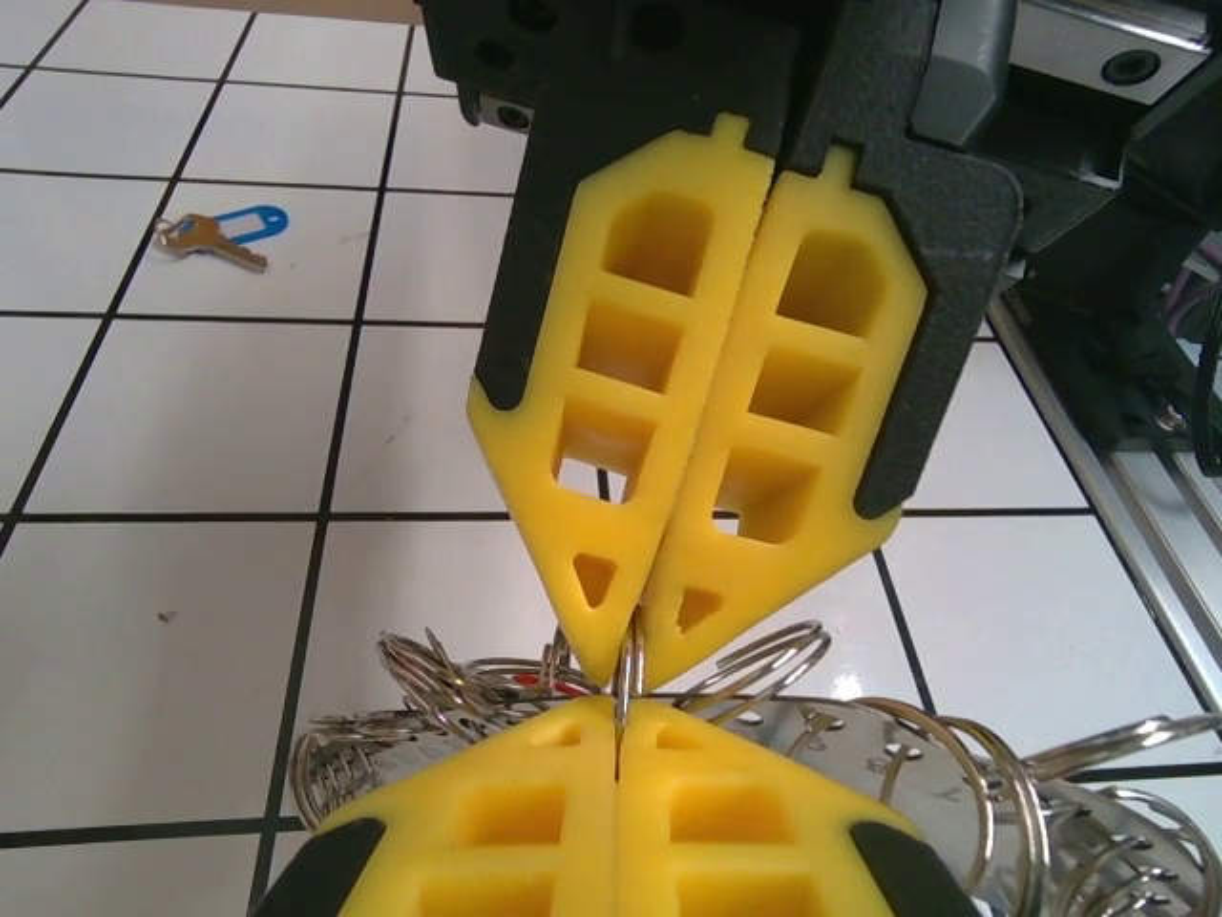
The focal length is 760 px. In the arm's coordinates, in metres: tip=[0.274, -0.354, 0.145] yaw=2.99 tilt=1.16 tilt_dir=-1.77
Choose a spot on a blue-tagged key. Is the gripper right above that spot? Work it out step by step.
Blue-tagged key: pixel (226, 235)
Where the gripper would land: below the picture
Gap right in the picture: about -0.168 m
Gap up in the picture: about 0.271 m
Picture right, in the arm's axes = (cos(yaw), sin(yaw)) = (cos(2.99), sin(2.99)) = (-0.989, 0.151)
Picture up, in the arm's axes = (-sin(yaw), cos(yaw)) = (-0.151, -0.989)
Move = gap right * picture right + gap up * picture up = -0.168 * (-0.989, 0.151) + 0.271 * (-0.151, -0.989) = (0.125, -0.293) m
Goal = tip + move = (0.274, -0.354) + (0.125, -0.293) = (0.399, -0.647) m
Length of the move = sqrt(0.125^2 + (-0.293)^2) = 0.319 m
Lined up (within 0.02 m)? 0.319 >= 0.02, so no
